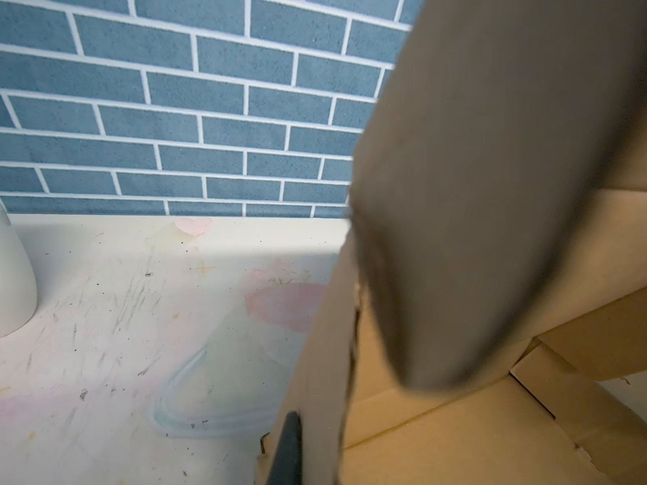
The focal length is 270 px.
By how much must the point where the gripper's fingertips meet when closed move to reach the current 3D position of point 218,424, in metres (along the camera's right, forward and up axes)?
(-0.075, 0.113, -0.078)

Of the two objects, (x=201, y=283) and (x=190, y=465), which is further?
(x=201, y=283)

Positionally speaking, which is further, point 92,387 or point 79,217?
point 79,217

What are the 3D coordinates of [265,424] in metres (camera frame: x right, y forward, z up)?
(-0.048, 0.210, -0.140)

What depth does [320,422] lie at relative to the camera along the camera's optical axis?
0.069 meters

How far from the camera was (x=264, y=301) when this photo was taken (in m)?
0.312

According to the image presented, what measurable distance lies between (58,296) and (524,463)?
1.553 feet

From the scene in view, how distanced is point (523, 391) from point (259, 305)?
1.006 feet

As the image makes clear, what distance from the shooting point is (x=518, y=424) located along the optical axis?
0.899 ft

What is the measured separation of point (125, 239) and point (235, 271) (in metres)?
0.156

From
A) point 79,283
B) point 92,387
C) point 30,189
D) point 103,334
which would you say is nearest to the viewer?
point 92,387

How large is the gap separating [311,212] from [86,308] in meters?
0.361

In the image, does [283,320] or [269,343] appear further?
[283,320]

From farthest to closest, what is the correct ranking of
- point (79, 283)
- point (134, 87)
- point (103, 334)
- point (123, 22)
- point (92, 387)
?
1. point (134, 87)
2. point (123, 22)
3. point (79, 283)
4. point (103, 334)
5. point (92, 387)

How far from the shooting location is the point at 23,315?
0.221 meters

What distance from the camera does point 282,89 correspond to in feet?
1.285

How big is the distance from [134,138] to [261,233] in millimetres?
213

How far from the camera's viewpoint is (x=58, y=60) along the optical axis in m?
0.304

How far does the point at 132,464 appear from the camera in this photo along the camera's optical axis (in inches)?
6.71

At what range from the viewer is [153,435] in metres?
0.187

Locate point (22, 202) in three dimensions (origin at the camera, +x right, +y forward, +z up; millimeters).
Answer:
(-441, 365, 56)

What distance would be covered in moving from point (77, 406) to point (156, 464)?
0.265 feet

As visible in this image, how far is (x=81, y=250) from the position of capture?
311 mm

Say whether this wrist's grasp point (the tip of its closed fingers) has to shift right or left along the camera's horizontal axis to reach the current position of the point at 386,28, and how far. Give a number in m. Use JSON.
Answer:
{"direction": "right", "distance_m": 0.090}

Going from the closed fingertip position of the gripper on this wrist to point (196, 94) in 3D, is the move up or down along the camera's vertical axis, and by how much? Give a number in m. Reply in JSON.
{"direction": "up", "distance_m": 0.240}

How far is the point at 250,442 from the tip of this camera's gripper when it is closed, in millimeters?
147

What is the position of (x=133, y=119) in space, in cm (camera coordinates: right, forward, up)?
(-25.6, 35.6, 15.4)
